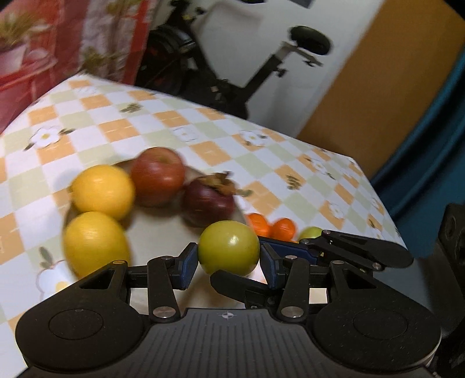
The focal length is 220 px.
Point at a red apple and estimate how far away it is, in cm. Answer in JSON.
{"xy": [159, 169], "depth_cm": 20.2}
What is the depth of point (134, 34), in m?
0.73
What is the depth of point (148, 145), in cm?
30.5
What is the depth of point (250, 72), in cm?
112.8
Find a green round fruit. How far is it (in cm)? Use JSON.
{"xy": [228, 244], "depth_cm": 14.0}
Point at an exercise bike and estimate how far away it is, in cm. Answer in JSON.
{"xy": [167, 71], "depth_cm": 99.5}
